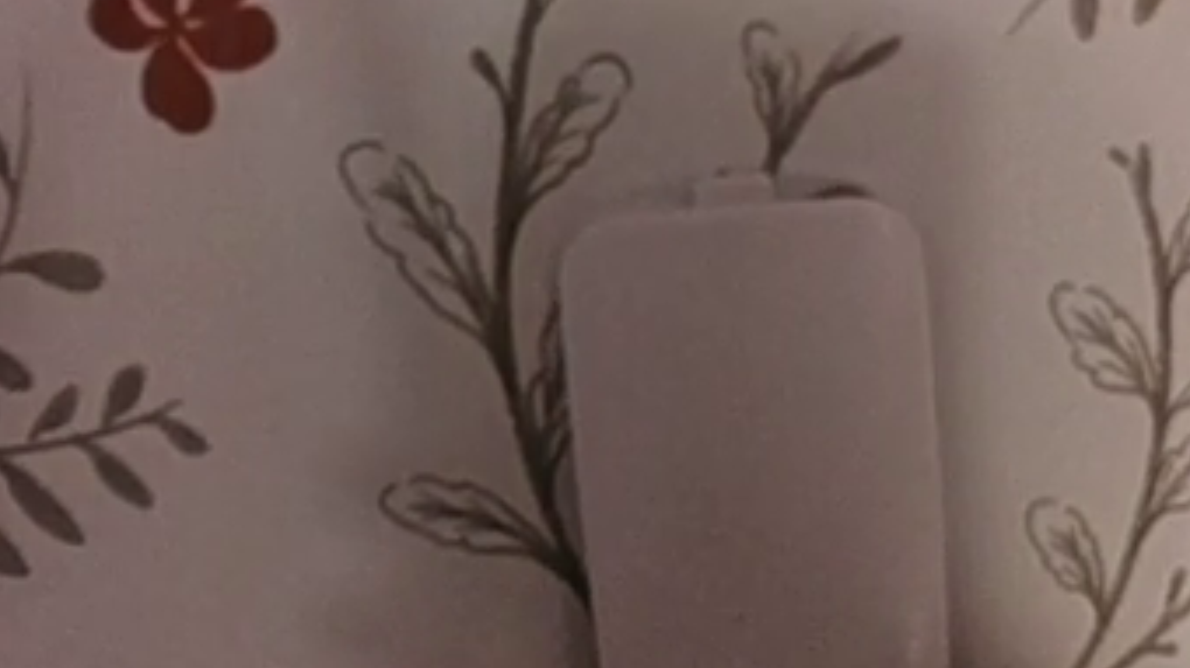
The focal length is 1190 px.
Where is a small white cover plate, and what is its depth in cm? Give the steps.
Location: (757, 554)
Edges: (585, 561), (944, 532)
Size in pixels = sqrt((944 - 585)^2 + (561 - 532)^2) = 360 px
True size: about 2.9 cm
Depth = focal length * true size / size in pixels = 1190 * 2.9 / 360 = 9.6 cm
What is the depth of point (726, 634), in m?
0.09
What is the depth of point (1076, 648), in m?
0.10
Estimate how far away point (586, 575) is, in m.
0.09
